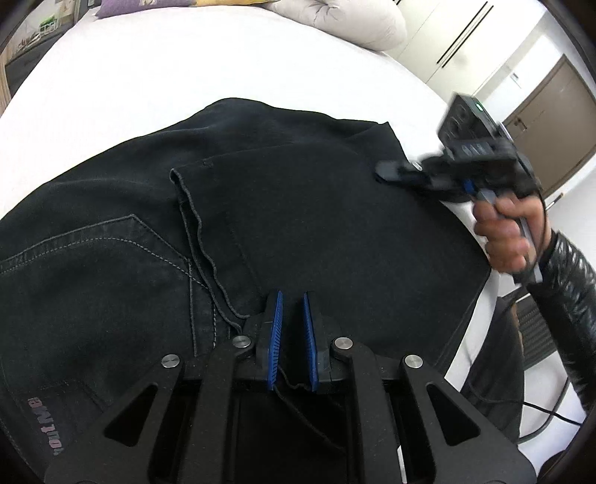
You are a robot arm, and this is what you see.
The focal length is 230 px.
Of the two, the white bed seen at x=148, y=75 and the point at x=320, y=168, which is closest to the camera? The point at x=320, y=168
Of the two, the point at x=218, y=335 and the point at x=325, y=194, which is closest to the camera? The point at x=218, y=335
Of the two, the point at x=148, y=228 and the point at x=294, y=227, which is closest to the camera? The point at x=148, y=228
